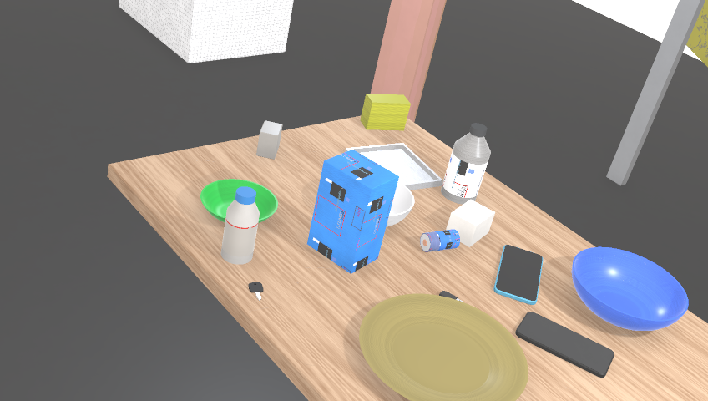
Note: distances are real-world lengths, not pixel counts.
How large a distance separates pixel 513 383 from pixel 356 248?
1.027ft

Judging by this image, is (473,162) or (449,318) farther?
(473,162)

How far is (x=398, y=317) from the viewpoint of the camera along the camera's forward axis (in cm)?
121.9

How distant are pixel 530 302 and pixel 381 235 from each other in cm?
26.3

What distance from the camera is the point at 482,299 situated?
1315 millimetres

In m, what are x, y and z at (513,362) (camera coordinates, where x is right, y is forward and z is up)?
(0.229, 1.177, -0.232)

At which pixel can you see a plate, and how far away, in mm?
[442,350], 1184 mm

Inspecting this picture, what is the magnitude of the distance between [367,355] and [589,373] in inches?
13.52

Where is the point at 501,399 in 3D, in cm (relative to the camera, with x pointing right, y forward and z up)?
(19.8, 110.5, -26.8)

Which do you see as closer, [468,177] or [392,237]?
[392,237]

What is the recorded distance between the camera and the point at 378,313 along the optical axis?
1.21 m

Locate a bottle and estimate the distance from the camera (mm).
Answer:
(467, 166), 1515 mm

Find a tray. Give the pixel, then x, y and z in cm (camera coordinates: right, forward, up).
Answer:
[402,164], at (9.6, 163.6, 7.1)

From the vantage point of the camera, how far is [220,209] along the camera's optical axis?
1.38 meters

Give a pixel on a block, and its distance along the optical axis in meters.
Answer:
[471,221], 1.422 meters

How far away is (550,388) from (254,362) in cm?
132.0

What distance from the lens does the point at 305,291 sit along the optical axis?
4.074ft

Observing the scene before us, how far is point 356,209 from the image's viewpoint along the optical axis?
1.25 m

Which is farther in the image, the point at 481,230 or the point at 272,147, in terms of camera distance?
the point at 272,147

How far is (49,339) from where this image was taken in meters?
2.26

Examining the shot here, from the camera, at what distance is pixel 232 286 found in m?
1.22
